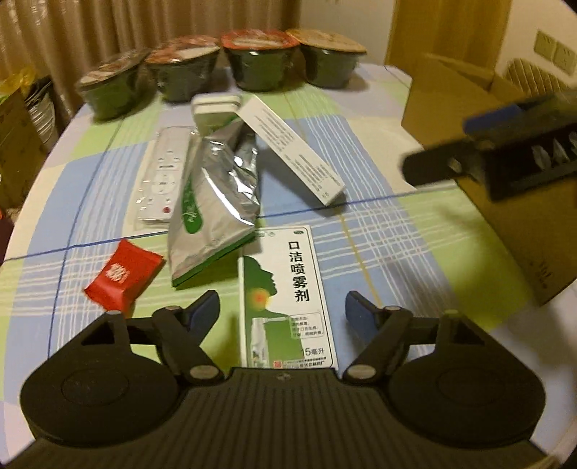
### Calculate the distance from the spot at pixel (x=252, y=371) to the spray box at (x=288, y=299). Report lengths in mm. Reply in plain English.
Straight-line distance, the spot at pixel (x=252, y=371) to the spray box at (x=288, y=299): 107 millimeters.

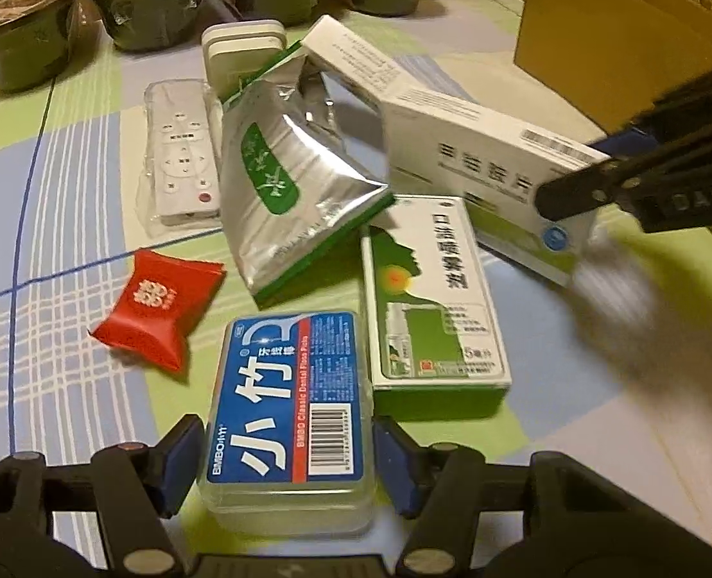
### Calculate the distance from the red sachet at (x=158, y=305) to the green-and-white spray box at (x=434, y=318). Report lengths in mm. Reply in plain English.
Straight-line distance, the red sachet at (x=158, y=305) to the green-and-white spray box at (x=434, y=318): 120 millimeters.

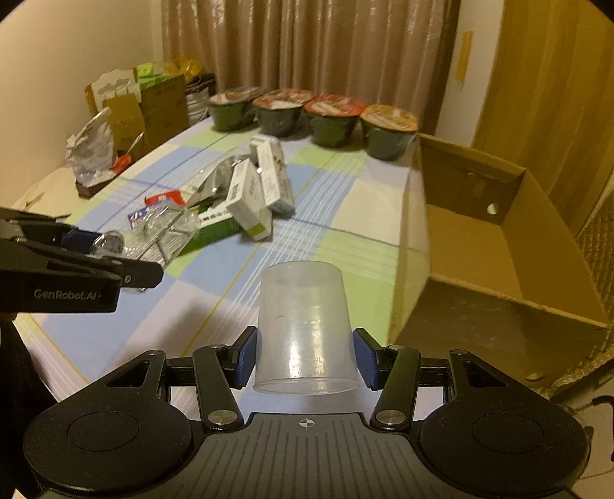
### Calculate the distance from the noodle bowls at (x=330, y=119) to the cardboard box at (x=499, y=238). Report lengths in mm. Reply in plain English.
Straight-line distance, the noodle bowls at (x=330, y=119) to the cardboard box at (x=499, y=238): 412 millimeters.

